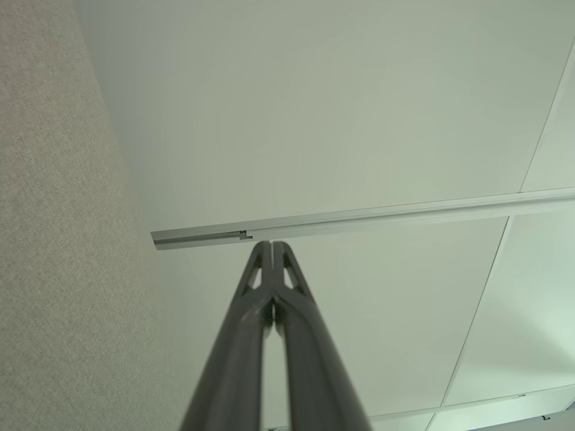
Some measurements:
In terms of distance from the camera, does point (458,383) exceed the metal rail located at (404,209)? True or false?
True
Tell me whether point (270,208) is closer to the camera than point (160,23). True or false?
False
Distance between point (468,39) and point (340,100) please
Best guess: 191 millimetres.
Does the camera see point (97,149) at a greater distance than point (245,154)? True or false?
False
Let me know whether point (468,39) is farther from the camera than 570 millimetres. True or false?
False
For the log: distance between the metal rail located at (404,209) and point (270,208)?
~248 millimetres
